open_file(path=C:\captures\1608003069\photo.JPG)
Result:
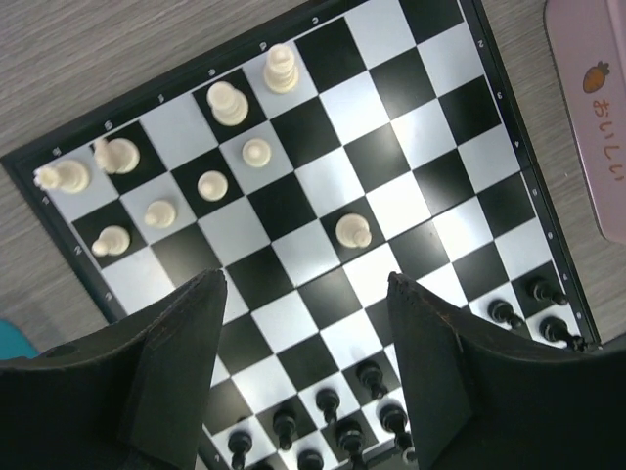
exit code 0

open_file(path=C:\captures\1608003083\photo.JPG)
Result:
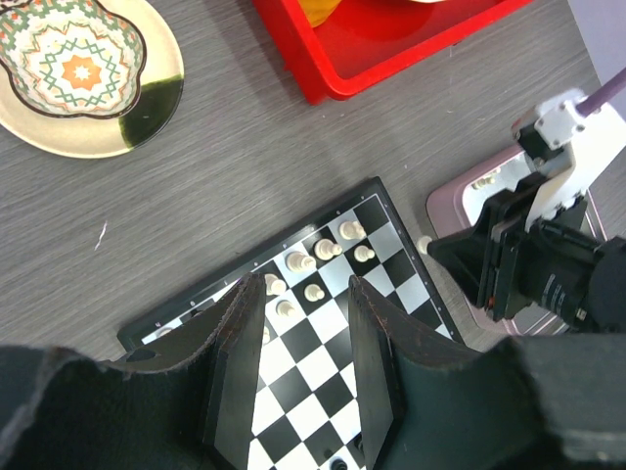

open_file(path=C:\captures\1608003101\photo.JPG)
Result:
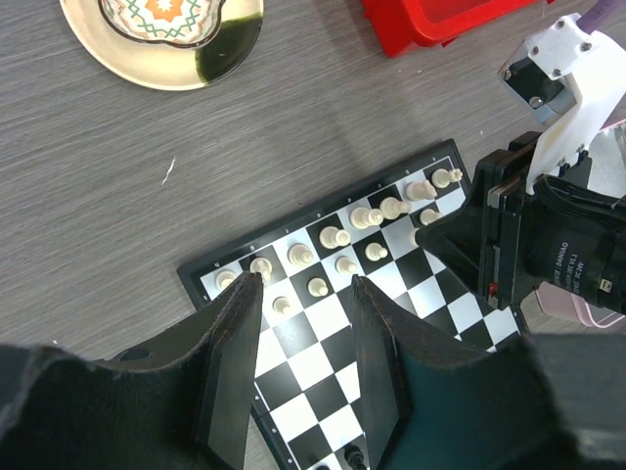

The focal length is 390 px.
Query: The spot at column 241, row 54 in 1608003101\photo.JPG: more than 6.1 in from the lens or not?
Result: yes
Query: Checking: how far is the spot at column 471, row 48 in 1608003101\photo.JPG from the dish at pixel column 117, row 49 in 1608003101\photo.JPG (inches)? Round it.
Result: That's roughly 13 in.
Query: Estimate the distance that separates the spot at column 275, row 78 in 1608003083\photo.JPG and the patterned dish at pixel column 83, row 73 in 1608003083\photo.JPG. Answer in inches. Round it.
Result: 6 in
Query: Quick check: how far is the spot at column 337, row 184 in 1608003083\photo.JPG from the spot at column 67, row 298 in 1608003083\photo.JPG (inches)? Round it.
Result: Looks like 10 in.
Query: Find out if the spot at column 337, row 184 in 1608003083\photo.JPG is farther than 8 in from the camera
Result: yes
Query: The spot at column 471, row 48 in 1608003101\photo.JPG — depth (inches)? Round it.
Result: 15 in or so.
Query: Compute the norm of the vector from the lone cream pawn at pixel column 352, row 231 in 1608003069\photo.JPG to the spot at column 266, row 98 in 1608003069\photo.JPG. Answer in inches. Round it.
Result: roughly 4 in
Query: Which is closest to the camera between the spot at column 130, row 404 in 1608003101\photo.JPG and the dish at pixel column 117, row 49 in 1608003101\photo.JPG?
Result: The spot at column 130, row 404 in 1608003101\photo.JPG, I think.
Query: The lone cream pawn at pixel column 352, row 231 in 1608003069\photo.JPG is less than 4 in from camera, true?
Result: no
